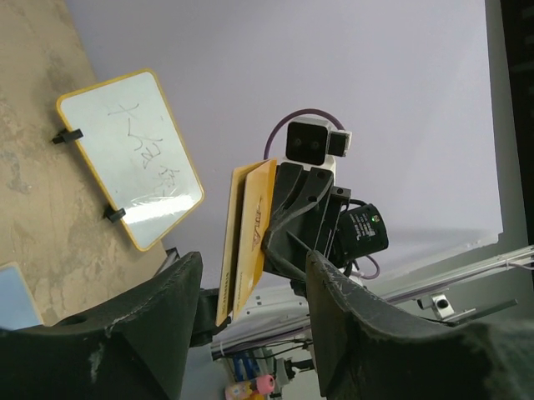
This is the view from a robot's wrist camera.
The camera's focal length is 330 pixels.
the whiteboard estimated length:
29.2 cm
true distance the whiteboard at pixel [129, 153] to the worktop at pixel [33, 217]:
21.4 cm
closer to viewer the whiteboard vs the orange-gold card:
The orange-gold card
